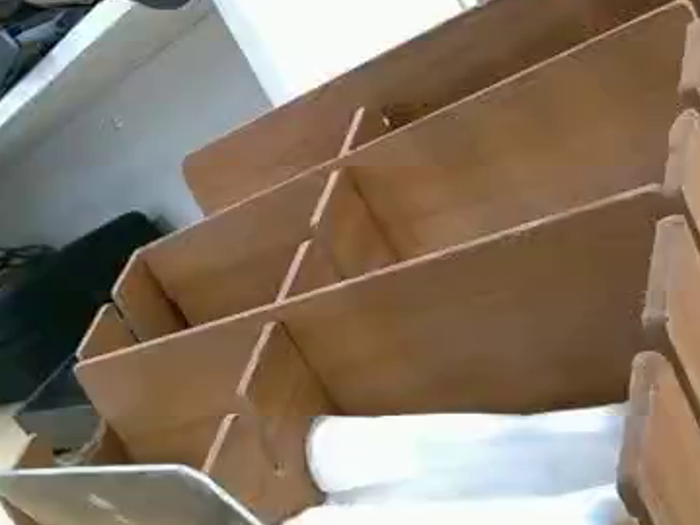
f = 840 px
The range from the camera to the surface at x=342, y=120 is 25.3 centimeters.
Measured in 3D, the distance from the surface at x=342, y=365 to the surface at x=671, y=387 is 9.1 centimeters.
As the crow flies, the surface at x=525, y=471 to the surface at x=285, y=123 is 14.5 centimeters.
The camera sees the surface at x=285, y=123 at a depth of 26.4 centimeters.
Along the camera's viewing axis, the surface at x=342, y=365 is 20.3 centimeters out.
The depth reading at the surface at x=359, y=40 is 50.5 centimeters.
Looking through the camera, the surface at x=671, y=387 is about 12.6 centimeters away.
